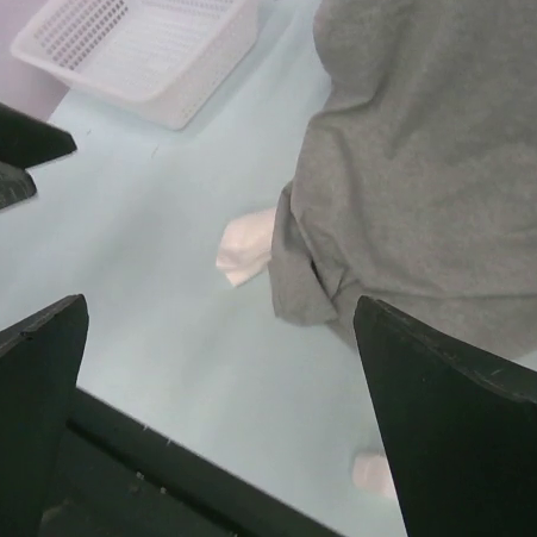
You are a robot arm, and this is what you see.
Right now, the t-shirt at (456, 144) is 345 mm from the gripper tips.
